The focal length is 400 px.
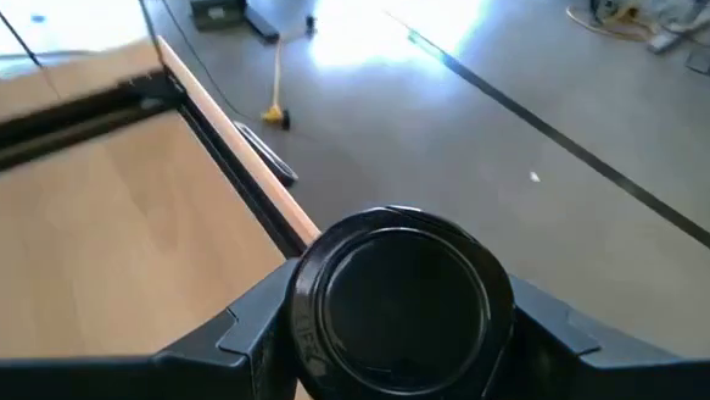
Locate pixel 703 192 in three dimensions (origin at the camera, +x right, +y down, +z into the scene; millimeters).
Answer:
(1391, -31, 1578)

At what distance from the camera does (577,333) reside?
6.4cm

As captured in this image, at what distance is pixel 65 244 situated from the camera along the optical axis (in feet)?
0.92

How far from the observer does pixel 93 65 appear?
483mm

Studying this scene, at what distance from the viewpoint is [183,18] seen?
6.911 feet

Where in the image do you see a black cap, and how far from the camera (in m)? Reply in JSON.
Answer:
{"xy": [397, 306], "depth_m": 0.075}

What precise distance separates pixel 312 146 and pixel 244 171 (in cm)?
121.0

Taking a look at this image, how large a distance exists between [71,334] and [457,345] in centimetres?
26.5

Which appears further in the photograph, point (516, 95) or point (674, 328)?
point (516, 95)

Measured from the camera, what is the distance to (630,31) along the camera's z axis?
2.36 metres

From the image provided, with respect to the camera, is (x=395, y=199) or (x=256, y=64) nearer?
(x=395, y=199)

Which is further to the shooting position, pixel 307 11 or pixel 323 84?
pixel 307 11

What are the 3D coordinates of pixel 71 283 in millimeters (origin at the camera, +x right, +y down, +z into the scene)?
(-193, 57, 261)

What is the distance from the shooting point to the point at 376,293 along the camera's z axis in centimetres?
7.6

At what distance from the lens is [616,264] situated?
1329 mm

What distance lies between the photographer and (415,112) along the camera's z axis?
68.64 inches

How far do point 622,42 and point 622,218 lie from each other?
139.1cm

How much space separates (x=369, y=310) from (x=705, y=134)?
7.796 ft
